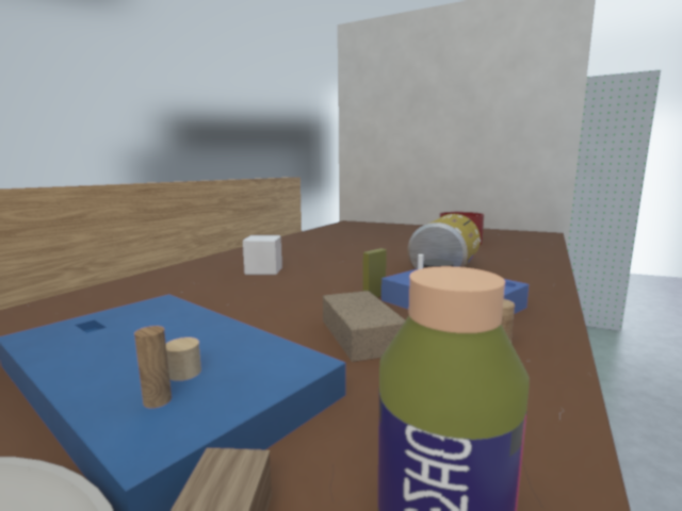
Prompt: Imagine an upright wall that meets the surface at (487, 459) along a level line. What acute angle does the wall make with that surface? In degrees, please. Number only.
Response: 0

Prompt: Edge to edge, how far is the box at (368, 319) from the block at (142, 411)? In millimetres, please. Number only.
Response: 36

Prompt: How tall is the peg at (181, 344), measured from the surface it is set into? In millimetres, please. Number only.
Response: 18

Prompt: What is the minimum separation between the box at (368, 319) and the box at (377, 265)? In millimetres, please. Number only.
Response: 45

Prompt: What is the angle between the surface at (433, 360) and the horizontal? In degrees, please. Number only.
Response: 60

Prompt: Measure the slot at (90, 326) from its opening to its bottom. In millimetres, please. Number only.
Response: 7

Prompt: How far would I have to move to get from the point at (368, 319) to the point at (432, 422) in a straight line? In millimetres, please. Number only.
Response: 187

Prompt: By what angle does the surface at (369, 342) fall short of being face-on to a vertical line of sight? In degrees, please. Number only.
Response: 90

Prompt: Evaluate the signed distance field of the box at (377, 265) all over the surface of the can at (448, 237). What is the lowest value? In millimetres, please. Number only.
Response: 74

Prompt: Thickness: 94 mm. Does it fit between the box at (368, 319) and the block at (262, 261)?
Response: yes

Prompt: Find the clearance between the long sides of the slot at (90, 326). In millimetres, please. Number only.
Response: 14

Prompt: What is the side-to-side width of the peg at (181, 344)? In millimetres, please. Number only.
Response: 19

